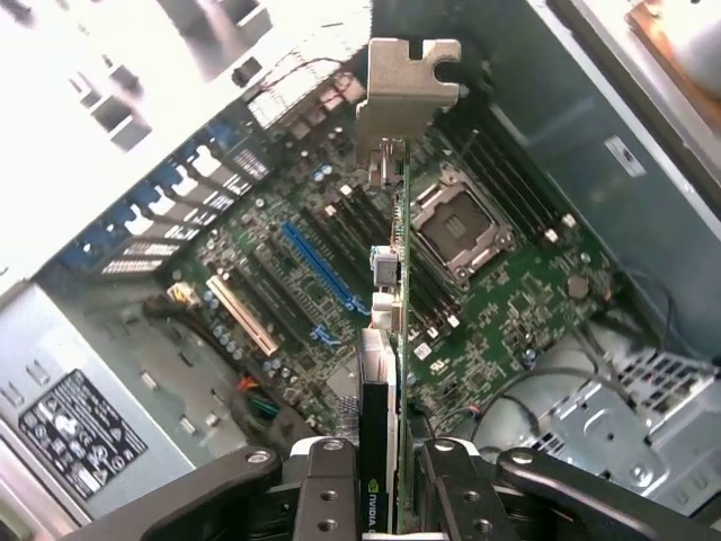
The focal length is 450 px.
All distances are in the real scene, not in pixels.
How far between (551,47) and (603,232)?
0.600 ft

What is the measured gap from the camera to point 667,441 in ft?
1.071

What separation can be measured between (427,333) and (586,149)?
0.195 meters

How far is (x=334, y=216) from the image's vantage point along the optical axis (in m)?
0.389

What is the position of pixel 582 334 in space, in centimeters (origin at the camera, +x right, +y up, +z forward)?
(21.1, -5.5, 41.7)

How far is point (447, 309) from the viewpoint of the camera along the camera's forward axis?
1.310 feet

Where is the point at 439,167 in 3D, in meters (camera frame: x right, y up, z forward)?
(0.072, 0.098, 0.399)

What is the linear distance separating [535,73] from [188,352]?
13.19 inches

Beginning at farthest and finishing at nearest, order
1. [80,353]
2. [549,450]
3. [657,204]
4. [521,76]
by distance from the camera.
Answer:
1. [549,450]
2. [521,76]
3. [657,204]
4. [80,353]

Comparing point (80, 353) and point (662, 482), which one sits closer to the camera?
point (80, 353)

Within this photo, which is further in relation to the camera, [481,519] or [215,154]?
[215,154]

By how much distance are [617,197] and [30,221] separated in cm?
51.1

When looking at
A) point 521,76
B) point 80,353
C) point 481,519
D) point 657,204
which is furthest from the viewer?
point 521,76

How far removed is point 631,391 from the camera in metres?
0.382

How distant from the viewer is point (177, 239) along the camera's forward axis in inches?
14.59

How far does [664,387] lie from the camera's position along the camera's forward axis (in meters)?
0.357

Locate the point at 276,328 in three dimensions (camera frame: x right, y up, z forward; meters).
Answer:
(-0.075, -0.048, 0.403)

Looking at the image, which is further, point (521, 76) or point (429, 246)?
point (429, 246)

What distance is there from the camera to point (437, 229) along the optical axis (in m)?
0.399

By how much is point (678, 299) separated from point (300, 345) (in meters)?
0.319

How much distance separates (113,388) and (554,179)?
37.6 cm

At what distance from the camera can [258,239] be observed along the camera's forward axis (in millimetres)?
403

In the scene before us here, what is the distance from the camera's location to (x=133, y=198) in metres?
0.283
